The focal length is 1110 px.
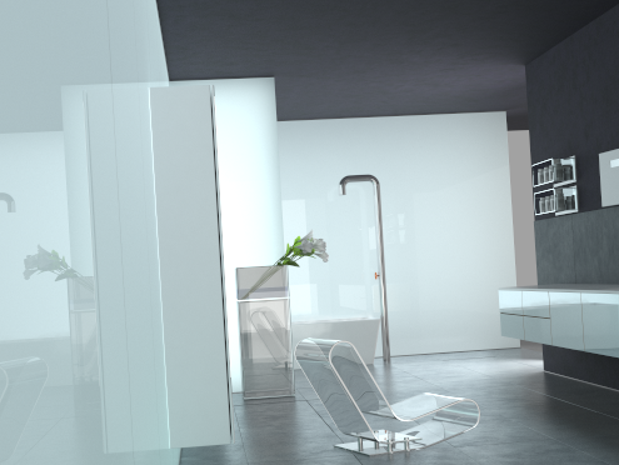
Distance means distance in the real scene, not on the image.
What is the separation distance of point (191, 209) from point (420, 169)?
1097 cm

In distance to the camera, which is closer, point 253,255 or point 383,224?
point 253,255

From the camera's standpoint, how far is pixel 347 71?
1346cm

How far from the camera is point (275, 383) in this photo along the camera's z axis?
12.5 metres

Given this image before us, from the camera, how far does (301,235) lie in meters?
17.2

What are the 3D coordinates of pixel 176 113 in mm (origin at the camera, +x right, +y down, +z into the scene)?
(-813, -732, 6843)

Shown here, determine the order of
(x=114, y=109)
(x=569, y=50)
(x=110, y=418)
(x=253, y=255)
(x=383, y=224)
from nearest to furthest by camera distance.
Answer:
(x=110, y=418)
(x=114, y=109)
(x=569, y=50)
(x=253, y=255)
(x=383, y=224)

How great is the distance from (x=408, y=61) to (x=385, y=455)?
615 centimetres

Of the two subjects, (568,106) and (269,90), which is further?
(269,90)

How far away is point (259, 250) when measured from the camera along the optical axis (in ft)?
43.8

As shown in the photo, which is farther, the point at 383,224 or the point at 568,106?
the point at 383,224

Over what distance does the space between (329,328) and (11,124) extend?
14.6 metres

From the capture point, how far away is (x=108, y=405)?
110 inches

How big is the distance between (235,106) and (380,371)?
13.5 feet

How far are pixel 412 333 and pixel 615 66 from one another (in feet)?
24.3

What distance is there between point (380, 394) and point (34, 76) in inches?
260

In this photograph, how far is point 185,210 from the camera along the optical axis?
6824mm

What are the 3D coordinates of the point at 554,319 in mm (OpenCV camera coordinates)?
(2385, 846, 10729)

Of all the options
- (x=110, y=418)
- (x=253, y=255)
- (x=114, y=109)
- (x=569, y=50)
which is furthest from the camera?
(x=253, y=255)

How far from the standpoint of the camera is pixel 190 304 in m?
6.80

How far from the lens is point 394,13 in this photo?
1053 centimetres

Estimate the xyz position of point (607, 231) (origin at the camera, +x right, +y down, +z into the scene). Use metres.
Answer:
(3.02, -0.01, 11.20)

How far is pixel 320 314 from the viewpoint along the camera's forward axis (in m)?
17.2
